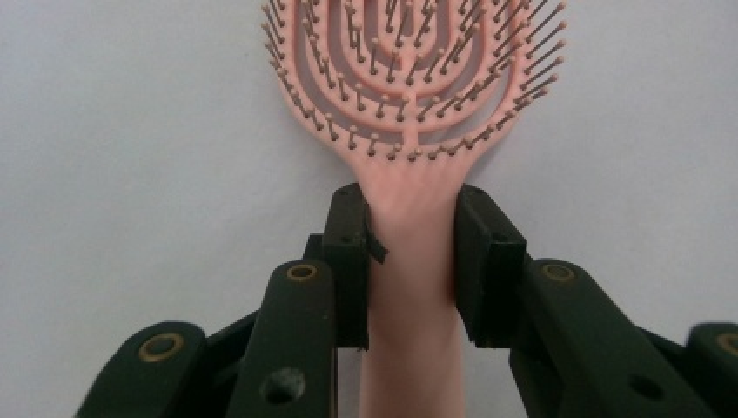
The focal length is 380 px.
Measured from the camera, the handle at <409, 269> is 9.2 centimeters away.
Comparing pixel <345, 303> with pixel <134, 47>, the object at greater depth is pixel <134, 47>.
The picture puts pixel <230, 143> at a depth of 11.6 centimeters.
The distance from the camera to pixel <691, 119> is 12.1 centimeters.
